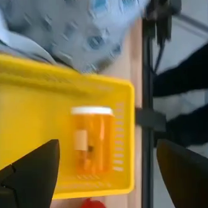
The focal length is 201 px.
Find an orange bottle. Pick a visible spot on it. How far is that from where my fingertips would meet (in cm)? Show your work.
Where the fingertips would meet: pixel (111, 148), depth ≈ 11.0 cm
Orange bottle: pixel (90, 142), depth ≈ 21.1 cm
Ahead = object depth - fingertip depth = 21.1 - 11.0 = 10.1 cm
Right of the fingertips ≈ -1.2 cm
Down from the fingertips ≈ 1.1 cm
Distance = √(ahead² + right² + down²) = √(10.1² + (-1.2)² + 1.1²) = 10.2 cm
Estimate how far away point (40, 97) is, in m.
0.223
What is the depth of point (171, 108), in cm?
133.6
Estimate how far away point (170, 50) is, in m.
1.433
